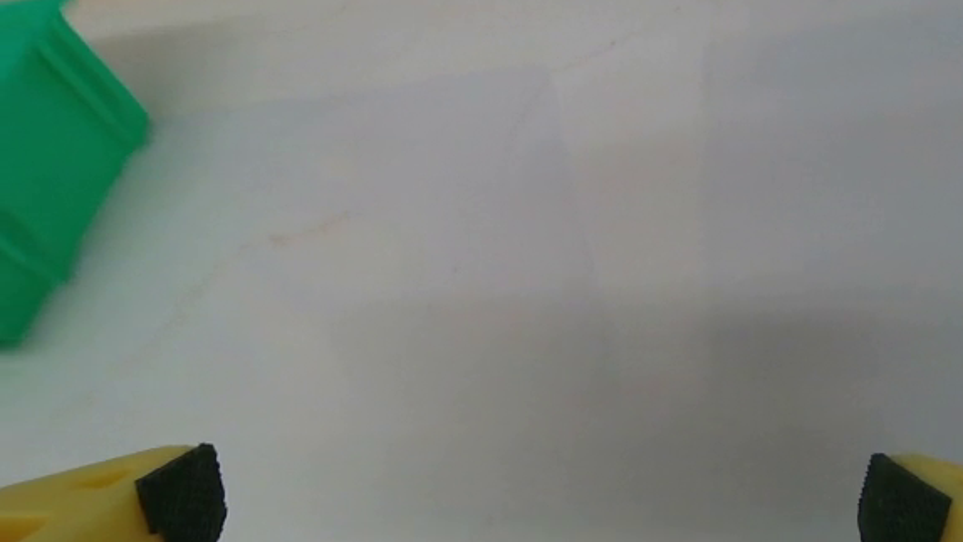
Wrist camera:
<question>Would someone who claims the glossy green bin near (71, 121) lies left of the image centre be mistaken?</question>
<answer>no</answer>
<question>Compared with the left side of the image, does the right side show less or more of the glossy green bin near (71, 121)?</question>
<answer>less</answer>
